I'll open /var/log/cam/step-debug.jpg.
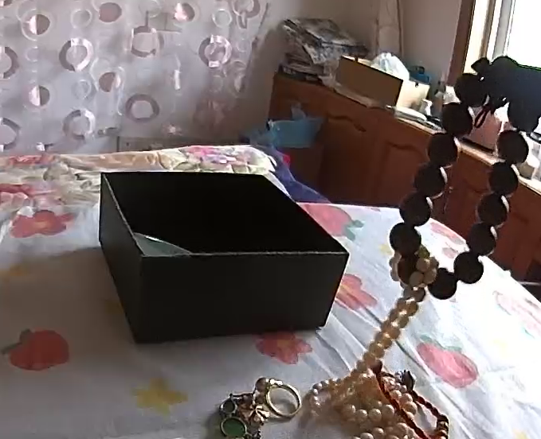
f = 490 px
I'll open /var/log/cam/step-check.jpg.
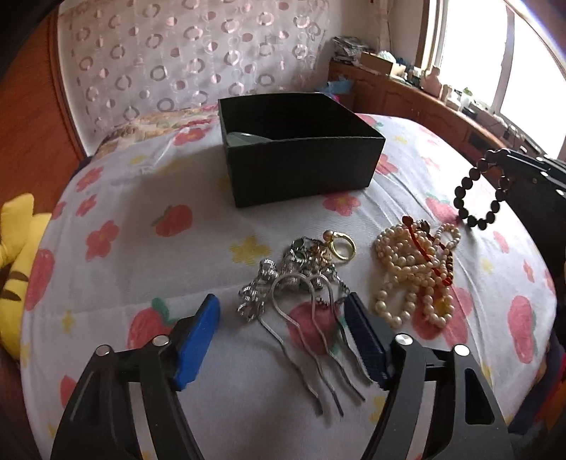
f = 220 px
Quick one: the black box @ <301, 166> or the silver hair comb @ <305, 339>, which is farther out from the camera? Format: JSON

{"answer": "black box"}

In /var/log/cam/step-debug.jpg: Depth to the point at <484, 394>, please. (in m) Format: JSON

{"answer_m": 0.29}

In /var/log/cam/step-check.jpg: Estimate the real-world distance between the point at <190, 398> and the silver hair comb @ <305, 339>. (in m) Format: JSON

{"answer_m": 0.07}

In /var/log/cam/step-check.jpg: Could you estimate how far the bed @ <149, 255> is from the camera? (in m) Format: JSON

{"answer_m": 0.14}

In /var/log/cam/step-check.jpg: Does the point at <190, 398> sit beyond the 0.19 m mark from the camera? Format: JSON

{"answer": false}

